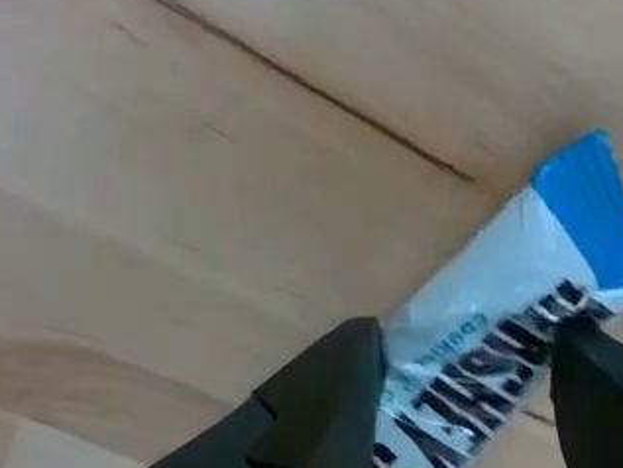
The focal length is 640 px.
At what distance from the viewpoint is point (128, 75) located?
98mm

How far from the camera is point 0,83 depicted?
0.102 m

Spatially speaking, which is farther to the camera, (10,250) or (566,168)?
(10,250)

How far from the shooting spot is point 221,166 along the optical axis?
0.336 feet

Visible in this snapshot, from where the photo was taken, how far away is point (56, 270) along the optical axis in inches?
4.52

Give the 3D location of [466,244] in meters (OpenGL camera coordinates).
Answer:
(0.025, -0.002, -0.102)

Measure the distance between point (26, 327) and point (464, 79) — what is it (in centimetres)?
8.7

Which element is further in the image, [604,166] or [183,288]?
[183,288]

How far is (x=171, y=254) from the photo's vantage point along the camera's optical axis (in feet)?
0.362

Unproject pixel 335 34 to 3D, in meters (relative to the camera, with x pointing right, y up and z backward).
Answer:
(0.004, 0.028, -0.091)

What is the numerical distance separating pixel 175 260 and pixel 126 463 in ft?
0.159

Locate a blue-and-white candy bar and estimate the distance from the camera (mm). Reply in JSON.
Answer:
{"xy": [509, 335], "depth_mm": 95}

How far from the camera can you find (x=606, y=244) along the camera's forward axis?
3.36 inches

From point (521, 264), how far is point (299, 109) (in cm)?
4.0

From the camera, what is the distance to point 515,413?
0.116m

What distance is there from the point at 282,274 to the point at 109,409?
46 mm

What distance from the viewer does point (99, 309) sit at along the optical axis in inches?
4.61
